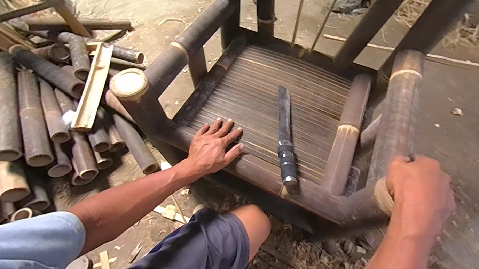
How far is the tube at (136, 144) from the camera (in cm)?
87.8
